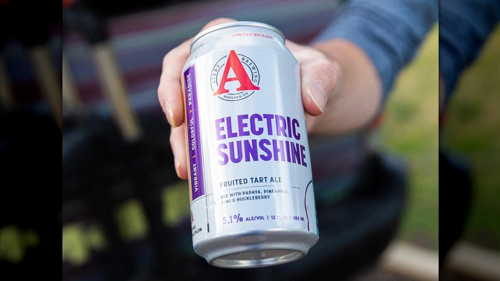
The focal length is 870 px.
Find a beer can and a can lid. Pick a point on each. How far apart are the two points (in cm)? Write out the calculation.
Beer can: at (247, 148), depth ≈ 45.3 cm
Can lid: at (236, 24), depth ≈ 47.3 cm
Difference in the image plane ≈ 6.8 cm
Depth difference = 47.3 - 45.3 = 2.0 cm
Distance = √(difference in the image plane² + depth difference²) = √(6.8² + 2.0²) = 7.1 cm
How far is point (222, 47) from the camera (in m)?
0.47
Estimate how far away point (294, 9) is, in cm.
58.5
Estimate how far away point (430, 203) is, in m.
0.55
